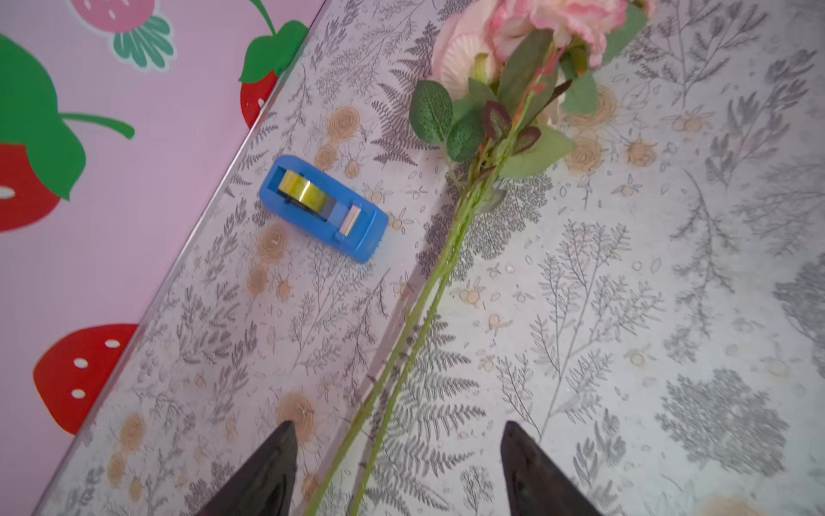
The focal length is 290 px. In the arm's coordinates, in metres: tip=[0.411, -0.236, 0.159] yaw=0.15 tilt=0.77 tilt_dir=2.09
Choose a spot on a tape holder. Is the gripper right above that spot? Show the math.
Tape holder: pixel (323, 207)
Going straight down, the gripper lands at: (463, 379)
Error right in the image ≈ -0.103 m
Error up in the image ≈ 0.132 m
Image right, in the arm's axes = (cos(yaw), sin(yaw)) = (cos(0.15), sin(0.15)) = (0.989, 0.149)
Image up, in the arm's axes = (-sin(yaw), cos(yaw)) = (-0.149, 0.989)
Move = error right × image right + error up × image up = -0.103 × (0.989, 0.149) + 0.132 × (-0.149, 0.989) = (-0.122, 0.115) m
Target = tip + move = (0.411, -0.236) + (-0.122, 0.115) = (0.289, -0.121) m
Distance to move = √((-0.122)² + 0.115²) = 0.168 m
Lined up (within 0.02 m)? 0.168 ≥ 0.02, so no
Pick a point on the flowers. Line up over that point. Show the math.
Flowers: pixel (504, 112)
Going straight down, the gripper lands at: (463, 379)
Error right in the image ≈ 0.045 m
Error up in the image ≈ 0.167 m
Image right, in the arm's axes = (cos(yaw), sin(yaw)) = (cos(0.15), sin(0.15)) = (0.989, 0.149)
Image up, in the arm's axes = (-sin(yaw), cos(yaw)) = (-0.149, 0.989)
Move = error right × image right + error up × image up = 0.045 × (0.989, 0.149) + 0.167 × (-0.149, 0.989) = (0.020, 0.172) m
Target = tip + move = (0.411, -0.236) + (0.020, 0.172) = (0.431, -0.064) m
Distance to move = √(0.020² + 0.172²) = 0.173 m
Lined up to begin with (within 0.02 m)? 0.173 ≥ 0.02, so no
